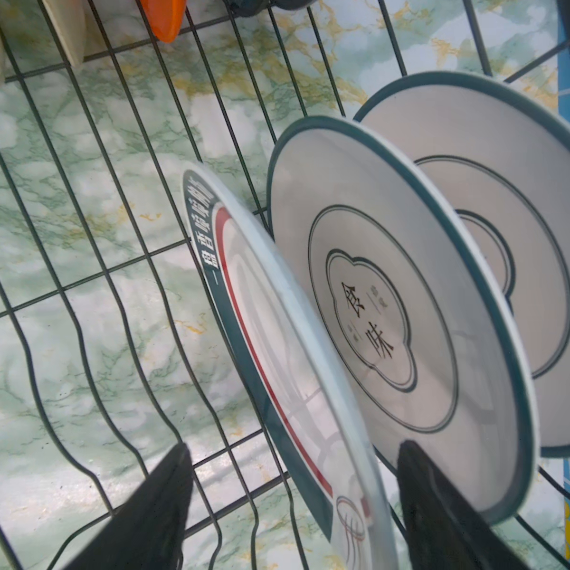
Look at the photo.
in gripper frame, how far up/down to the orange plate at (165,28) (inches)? Shift 5.0 inches up.
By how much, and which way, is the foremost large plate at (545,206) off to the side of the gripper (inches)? I'd say 3.3 inches right.
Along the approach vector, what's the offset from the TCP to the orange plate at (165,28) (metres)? About 0.156 metres, forward only.
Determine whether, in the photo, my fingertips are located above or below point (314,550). In the photo, the fingertips are above point (314,550).
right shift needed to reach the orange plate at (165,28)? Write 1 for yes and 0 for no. 0
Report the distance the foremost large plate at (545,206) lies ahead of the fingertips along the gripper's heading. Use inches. 1.6 inches.
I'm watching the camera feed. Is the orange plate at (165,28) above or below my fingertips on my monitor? In the photo, the orange plate at (165,28) is above the fingertips.
